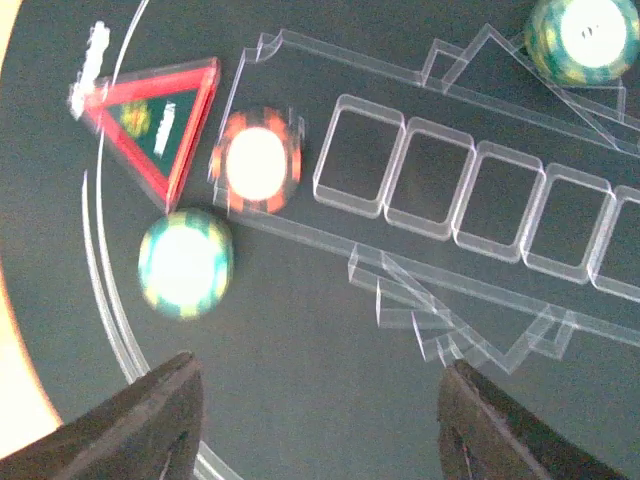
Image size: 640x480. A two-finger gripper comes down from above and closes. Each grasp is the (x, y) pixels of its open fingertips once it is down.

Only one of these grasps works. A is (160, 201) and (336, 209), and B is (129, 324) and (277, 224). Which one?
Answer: B

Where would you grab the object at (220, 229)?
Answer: [[168, 190], [218, 326]]

